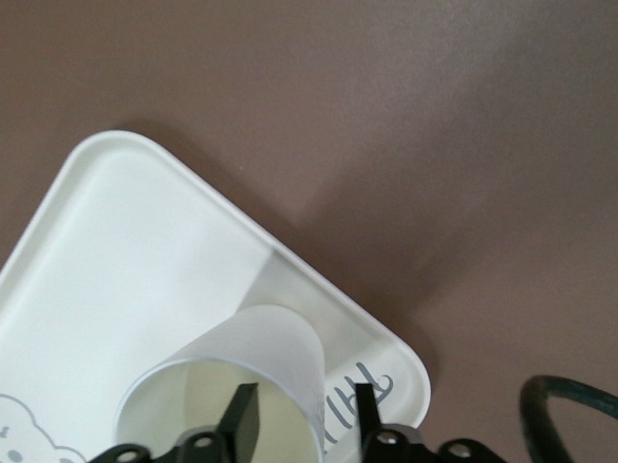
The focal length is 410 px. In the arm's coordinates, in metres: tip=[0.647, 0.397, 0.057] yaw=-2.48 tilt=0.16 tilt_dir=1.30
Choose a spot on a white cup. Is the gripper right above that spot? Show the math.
White cup: pixel (264, 346)
Spot straight below the gripper: (317, 365)
Offset right in the image ≈ -0.015 m
Offset up in the image ≈ 0.024 m
Image right, in the arm's axes = (cos(yaw), sin(yaw)) = (cos(-2.48), sin(-2.48)) = (-0.789, -0.614)
Image up, in the arm's axes = (-sin(yaw), cos(yaw)) = (0.614, -0.789)
Move = offset right × image right + offset up × image up = -0.015 × (-0.789, -0.614) + 0.024 × (0.614, -0.789) = (0.027, -0.010) m
New position = tip + move = (0.647, 0.397) + (0.027, -0.010) = (0.674, 0.387) m
Length of the move = √(0.027² + (-0.010)²) = 0.029 m
Lined up (within 0.02 m)? 0.029 ≥ 0.02, so no
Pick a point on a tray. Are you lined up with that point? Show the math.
Tray: pixel (133, 258)
Spot straight below the gripper: (317, 365)
Offset right in the image ≈ -0.101 m
Offset up in the image ≈ 0.046 m
Image right, in the arm's axes = (cos(yaw), sin(yaw)) = (cos(-2.48), sin(-2.48)) = (-0.789, -0.614)
Image up, in the arm's axes = (-sin(yaw), cos(yaw)) = (0.614, -0.789)
Move = offset right × image right + offset up × image up = -0.101 × (-0.789, -0.614) + 0.046 × (0.614, -0.789) = (0.108, 0.026) m
New position = tip + move = (0.647, 0.397) + (0.108, 0.026) = (0.755, 0.423) m
Length of the move = √(0.108² + 0.026²) = 0.111 m
Lined up (within 0.02 m)? 0.111 ≥ 0.02, so no
